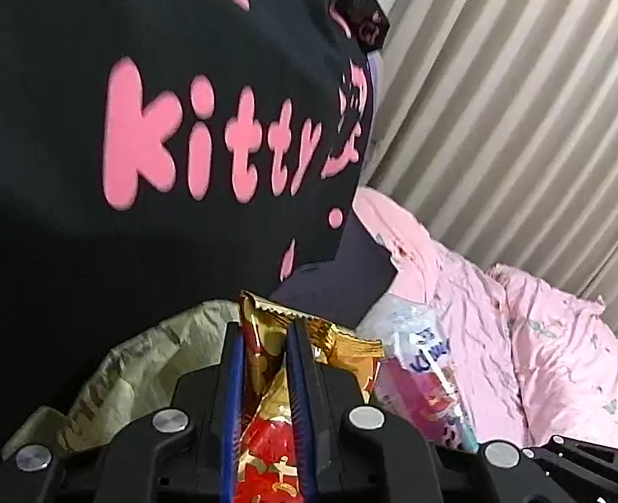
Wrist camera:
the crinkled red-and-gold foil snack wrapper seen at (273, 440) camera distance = 11.2cm
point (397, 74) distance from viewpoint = 178.1cm
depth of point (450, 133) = 181.4cm
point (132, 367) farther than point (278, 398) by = 8.3cm
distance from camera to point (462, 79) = 169.9cm
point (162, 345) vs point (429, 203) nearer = Point (162, 345)
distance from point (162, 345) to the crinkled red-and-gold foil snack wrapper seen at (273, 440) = 12.6cm
